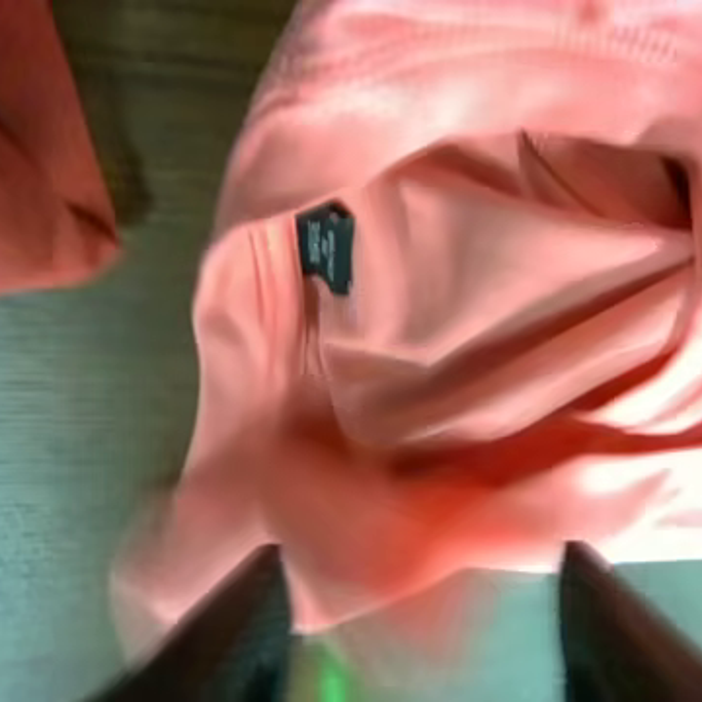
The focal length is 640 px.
Would you say the pink cloth seen at <564, 381> is left or right of the gripper?
1. left
2. right
Answer: 2. right
how far in front of the tool tip is the pink cloth seen at <564, 381>, along the approach
1. 5.0 cm
2. 7.4 cm
Answer: 1. 5.0 cm
